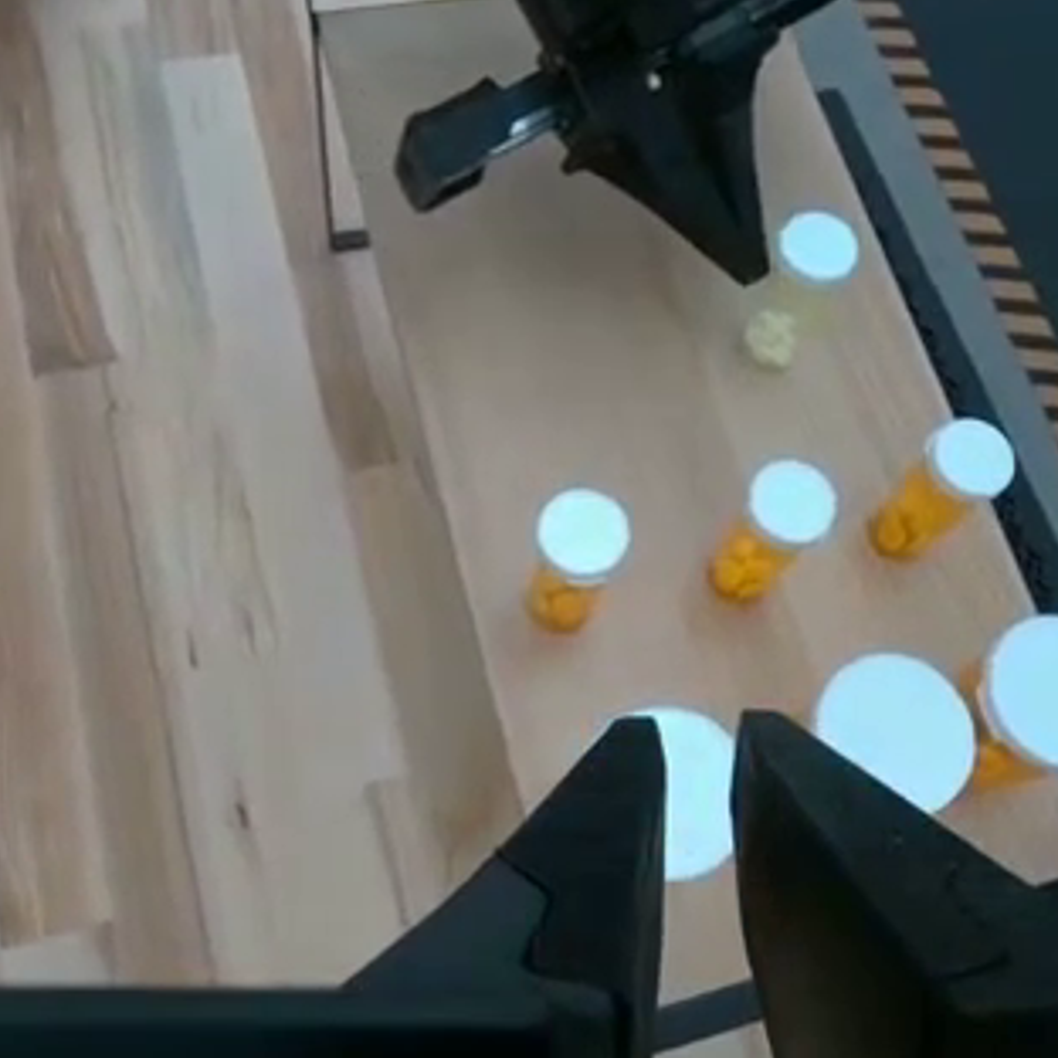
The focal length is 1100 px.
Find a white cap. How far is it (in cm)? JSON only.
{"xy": [893, 720], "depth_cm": 29.9}
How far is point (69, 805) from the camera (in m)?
0.463
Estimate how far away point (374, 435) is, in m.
0.544
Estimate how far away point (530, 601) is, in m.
0.362
